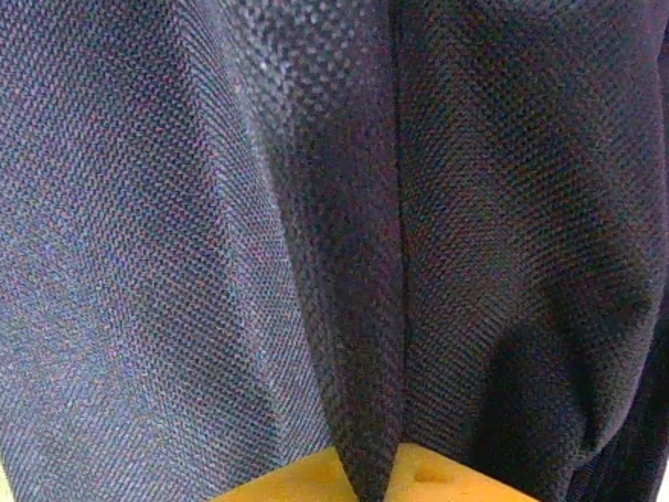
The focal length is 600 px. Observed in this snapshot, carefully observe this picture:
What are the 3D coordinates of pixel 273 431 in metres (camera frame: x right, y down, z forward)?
(-0.010, 0.031, 0.104)

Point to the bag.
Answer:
[261, 162]

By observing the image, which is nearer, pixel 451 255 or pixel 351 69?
pixel 351 69

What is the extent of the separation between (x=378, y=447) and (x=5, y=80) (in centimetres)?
8.1

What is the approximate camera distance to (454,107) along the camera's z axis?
8.4 centimetres

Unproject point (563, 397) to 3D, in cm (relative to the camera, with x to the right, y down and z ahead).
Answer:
(3.9, 2.5, 9.9)

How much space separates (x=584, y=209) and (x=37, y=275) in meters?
0.092

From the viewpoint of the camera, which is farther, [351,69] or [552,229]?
[552,229]

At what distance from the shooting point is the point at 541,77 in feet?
0.268

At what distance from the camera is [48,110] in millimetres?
98

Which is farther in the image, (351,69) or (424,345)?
(424,345)

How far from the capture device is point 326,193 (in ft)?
0.210

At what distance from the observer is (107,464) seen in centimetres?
11.4

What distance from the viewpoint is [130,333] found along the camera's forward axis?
0.106m

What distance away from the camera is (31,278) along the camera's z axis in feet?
0.352

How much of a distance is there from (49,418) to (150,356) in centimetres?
2.7

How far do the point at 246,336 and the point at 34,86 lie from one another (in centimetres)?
5.2

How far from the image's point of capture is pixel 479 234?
9.0 centimetres
